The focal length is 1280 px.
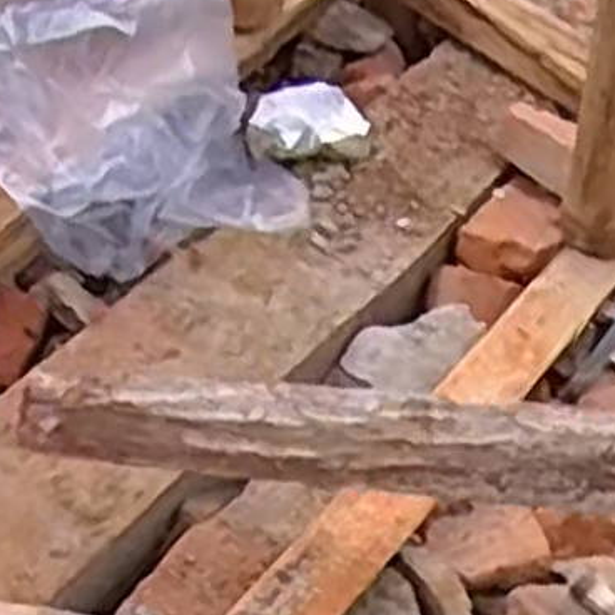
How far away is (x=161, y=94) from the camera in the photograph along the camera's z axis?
1.063 m

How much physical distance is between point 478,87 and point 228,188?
11.37 inches

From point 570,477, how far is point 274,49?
65.7cm

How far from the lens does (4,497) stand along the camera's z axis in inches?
35.45

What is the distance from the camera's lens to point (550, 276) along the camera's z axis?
3.536 feet

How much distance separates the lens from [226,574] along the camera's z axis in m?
0.852

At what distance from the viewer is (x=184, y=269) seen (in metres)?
1.074

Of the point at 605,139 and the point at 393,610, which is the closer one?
the point at 393,610

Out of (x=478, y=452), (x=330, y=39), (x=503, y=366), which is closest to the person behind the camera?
(x=478, y=452)

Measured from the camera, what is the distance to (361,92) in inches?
51.15

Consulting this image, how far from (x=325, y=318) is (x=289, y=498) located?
6.52 inches

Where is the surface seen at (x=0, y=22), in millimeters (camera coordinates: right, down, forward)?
(-240, -221, 1035)

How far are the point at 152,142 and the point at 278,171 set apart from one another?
0.580 feet

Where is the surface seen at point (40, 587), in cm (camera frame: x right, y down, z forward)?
(-17.8, 18.6, 84.2)

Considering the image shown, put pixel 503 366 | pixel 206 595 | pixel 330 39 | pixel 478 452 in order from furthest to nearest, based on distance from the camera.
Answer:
1. pixel 330 39
2. pixel 503 366
3. pixel 206 595
4. pixel 478 452

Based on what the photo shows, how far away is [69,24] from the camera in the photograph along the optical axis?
102.8 cm

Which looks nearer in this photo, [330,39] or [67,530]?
[67,530]

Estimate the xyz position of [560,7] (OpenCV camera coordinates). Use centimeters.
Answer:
(27.8, -32.7, 145.3)

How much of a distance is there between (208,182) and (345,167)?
0.132 meters

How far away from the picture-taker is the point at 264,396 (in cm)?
79.2

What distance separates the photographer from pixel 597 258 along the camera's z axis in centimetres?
108.6

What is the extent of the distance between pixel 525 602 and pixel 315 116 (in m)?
0.524

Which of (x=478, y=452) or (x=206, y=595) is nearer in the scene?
(x=478, y=452)
